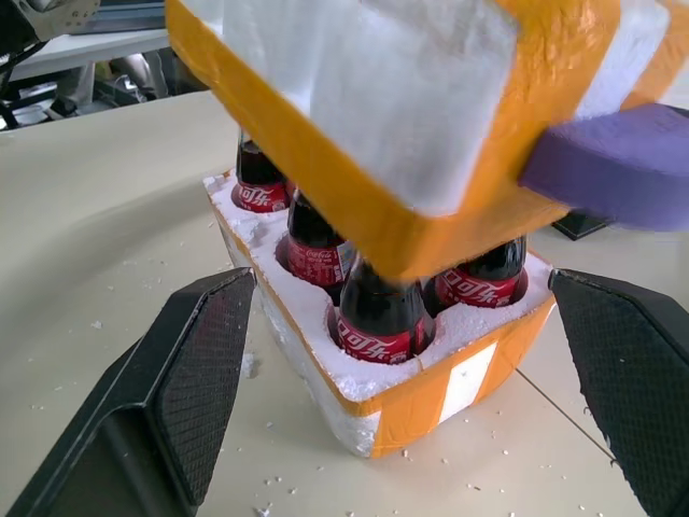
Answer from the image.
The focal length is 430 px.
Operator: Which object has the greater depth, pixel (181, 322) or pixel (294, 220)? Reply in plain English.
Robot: As for pixel (181, 322) and pixel (294, 220), the farther away is pixel (294, 220).
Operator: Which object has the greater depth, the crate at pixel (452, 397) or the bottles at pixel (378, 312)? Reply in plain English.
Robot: As for the crate at pixel (452, 397) and the bottles at pixel (378, 312), the farther away is the crate.
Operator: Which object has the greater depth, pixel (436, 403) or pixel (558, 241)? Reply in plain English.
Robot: As for pixel (436, 403) and pixel (558, 241), the farther away is pixel (558, 241).
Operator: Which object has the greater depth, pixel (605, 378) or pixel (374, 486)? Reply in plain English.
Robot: As for pixel (605, 378) and pixel (374, 486), the farther away is pixel (374, 486).
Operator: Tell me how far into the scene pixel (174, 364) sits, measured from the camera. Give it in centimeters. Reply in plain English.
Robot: The scene depth at pixel (174, 364) is 6.2 centimetres.
